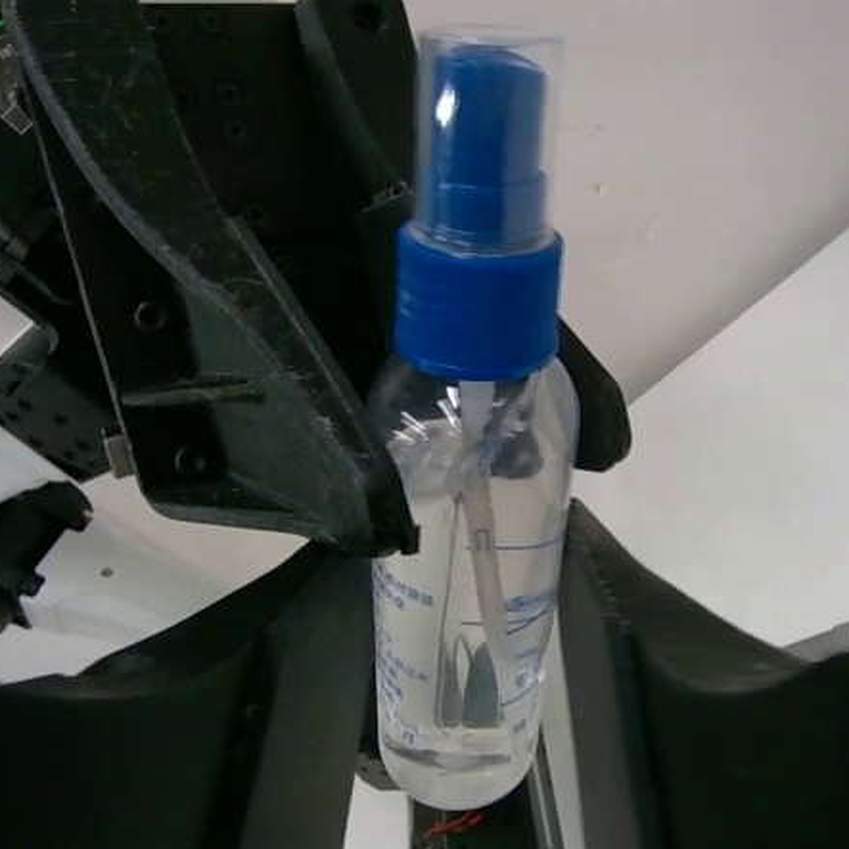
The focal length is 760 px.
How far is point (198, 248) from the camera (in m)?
0.122
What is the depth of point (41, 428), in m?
0.276
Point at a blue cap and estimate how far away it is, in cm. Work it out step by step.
Pixel: (481, 248)
Opposite edges: (473, 378), (492, 39)
Apparent size = sqrt((492 - 473)**2 + (378 - 39)**2) = 340 px
Real size ~ 4.0 cm
Depth = focal length * real size / apparent size = 760 * 4.0 / 340 = 8.9 cm
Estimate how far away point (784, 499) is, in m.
0.516
